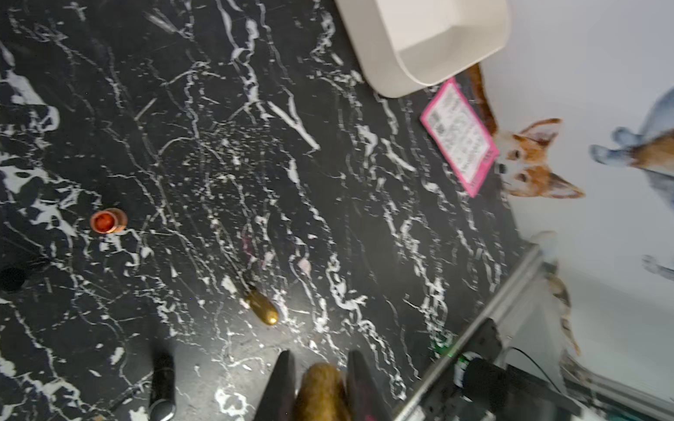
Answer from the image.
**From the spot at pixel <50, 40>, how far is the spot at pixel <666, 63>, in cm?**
68.5 cm

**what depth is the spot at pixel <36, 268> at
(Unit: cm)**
24.0 cm

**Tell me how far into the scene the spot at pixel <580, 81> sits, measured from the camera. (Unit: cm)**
45.2 cm

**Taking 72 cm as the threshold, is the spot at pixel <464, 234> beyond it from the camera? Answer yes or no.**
no

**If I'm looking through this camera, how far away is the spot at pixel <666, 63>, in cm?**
38.2 cm

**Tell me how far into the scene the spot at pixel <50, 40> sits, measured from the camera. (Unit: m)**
0.243 m

